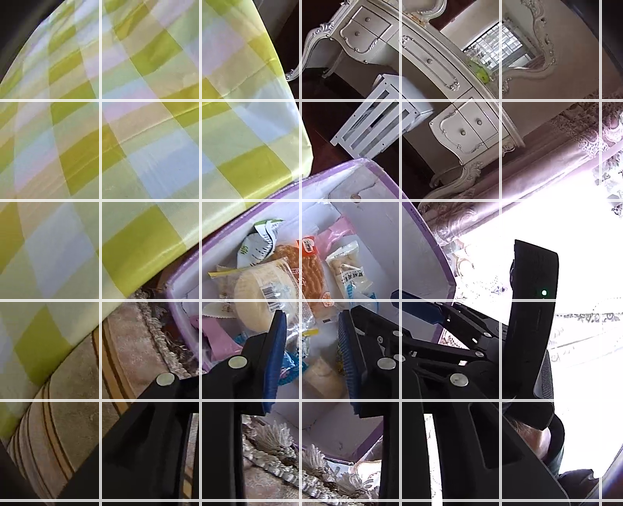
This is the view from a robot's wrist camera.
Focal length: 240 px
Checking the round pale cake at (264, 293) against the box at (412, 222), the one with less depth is the round pale cake.
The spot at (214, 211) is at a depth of 161 millimetres.
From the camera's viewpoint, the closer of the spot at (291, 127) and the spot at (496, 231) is the spot at (291, 127).
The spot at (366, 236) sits 397 millimetres from the camera.
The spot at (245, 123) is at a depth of 196 millimetres.
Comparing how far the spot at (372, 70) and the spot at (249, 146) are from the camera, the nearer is the spot at (249, 146).
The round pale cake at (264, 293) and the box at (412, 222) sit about 239 millimetres from each other.
